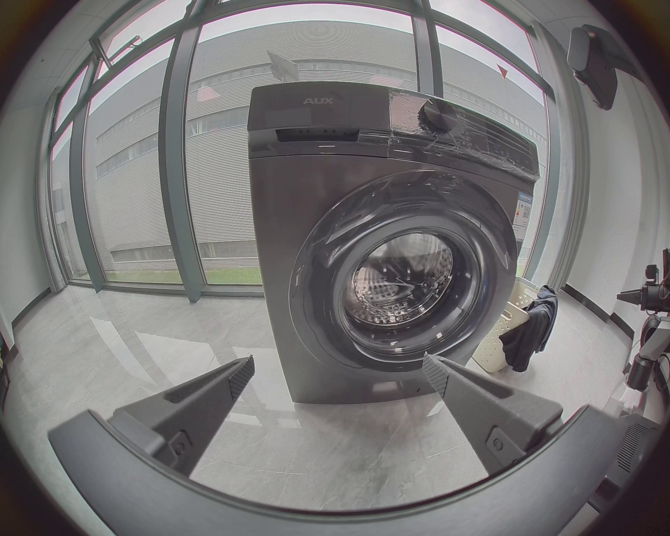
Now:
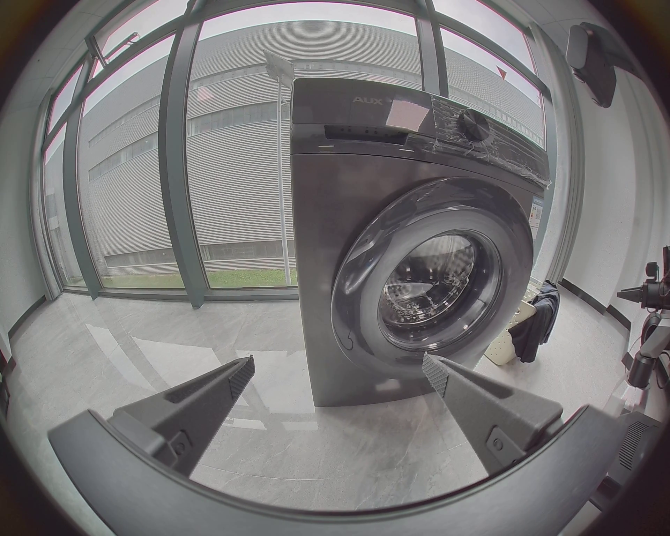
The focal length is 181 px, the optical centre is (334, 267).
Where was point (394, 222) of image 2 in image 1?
[347, 220]
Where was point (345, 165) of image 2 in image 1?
[301, 166]
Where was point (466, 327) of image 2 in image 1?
[440, 333]
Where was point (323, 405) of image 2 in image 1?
[302, 401]
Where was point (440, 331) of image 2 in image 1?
[414, 336]
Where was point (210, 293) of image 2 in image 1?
[207, 289]
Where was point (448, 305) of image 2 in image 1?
[425, 309]
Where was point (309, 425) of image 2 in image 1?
[286, 420]
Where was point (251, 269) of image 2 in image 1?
[246, 267]
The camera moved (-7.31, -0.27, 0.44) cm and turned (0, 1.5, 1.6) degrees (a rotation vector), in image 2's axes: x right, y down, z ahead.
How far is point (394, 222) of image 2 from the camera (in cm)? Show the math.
In image 1: (347, 220)
Lens distortion: small
With the camera's turn undone = (347, 220) rotated by (0, -1.5, -1.6) degrees = (341, 220)
Disparity in x = 341 − 394 = -53 px
Pixels from centre = 341 − 334 = 7 px
Depth = (focal length × move right − pixels from centre × move ahead) ÷ disparity = (181 × (-7.31) − 7 × 0.44) ÷ (-53) = (-1323.11 − 3.08) ÷ (-53) = -1326.19 ÷ (-53) = 25.0 cm
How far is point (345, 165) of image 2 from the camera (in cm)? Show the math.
In image 1: (301, 166)
Lens distortion: too large to triangulate
Depth by eye ≈ 23.6 cm
